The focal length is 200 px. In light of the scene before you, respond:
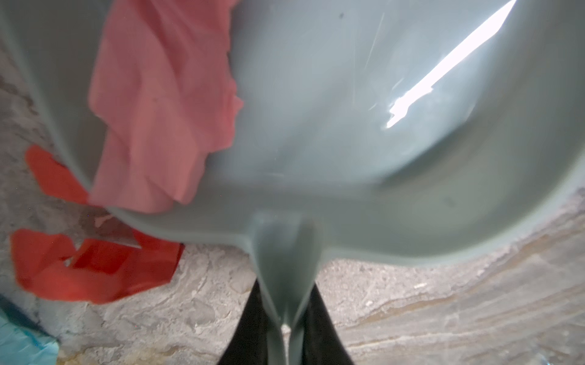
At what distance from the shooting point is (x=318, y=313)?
0.237ft

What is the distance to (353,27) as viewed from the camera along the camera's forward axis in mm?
56

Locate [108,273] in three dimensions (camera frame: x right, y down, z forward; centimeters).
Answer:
(-6.5, 3.5, 7.4)

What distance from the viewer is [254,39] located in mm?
59

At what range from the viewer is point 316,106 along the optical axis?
6.6 cm

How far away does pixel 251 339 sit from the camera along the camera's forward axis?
0.208 feet

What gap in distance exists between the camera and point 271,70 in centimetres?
6.3

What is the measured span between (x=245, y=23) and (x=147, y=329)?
0.190 m

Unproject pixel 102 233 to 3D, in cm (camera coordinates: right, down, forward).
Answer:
(-9.4, 2.9, 10.4)

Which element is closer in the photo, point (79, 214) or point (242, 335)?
point (242, 335)

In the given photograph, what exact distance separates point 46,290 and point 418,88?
15.5cm

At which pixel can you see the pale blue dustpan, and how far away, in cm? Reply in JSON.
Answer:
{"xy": [348, 126], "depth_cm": 6.8}

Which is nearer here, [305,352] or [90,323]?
[305,352]

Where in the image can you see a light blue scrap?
[22,344]

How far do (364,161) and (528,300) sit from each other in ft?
0.332

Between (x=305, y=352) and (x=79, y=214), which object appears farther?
(x=79, y=214)

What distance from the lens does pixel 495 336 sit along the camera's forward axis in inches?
4.17

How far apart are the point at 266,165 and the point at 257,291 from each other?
1.91 inches

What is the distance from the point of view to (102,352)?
0.172 metres
